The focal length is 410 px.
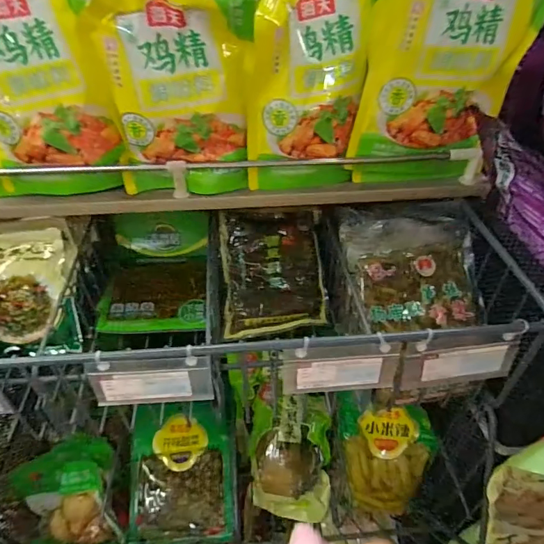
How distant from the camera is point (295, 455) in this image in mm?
669

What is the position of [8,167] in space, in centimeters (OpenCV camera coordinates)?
(-27.7, -11.0, 43.6)

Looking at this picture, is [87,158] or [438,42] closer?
[438,42]

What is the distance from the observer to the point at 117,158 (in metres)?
0.439

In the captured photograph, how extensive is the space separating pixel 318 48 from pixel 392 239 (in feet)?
0.708

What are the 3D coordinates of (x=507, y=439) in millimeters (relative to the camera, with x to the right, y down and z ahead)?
(255, 181, 450)

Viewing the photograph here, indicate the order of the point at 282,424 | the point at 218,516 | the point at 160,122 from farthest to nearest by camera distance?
1. the point at 282,424
2. the point at 218,516
3. the point at 160,122

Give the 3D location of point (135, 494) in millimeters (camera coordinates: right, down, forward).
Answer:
(-203, 330, 615)

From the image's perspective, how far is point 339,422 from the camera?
0.637 meters

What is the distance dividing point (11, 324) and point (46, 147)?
0.218 m

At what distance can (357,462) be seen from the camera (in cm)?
62.7

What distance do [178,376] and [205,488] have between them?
0.361 metres

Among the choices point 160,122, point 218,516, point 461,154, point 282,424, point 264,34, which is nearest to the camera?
point 264,34

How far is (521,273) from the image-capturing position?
1.271ft

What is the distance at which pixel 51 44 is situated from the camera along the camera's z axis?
0.367m

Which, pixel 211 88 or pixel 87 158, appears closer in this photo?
pixel 211 88

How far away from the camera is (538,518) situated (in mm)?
519

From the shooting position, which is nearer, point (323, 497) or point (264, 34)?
point (264, 34)

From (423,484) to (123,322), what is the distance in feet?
1.658

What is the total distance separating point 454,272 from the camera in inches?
18.23

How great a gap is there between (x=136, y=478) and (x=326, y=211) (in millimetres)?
483

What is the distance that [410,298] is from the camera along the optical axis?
0.448m

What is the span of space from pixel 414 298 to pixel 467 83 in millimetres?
218
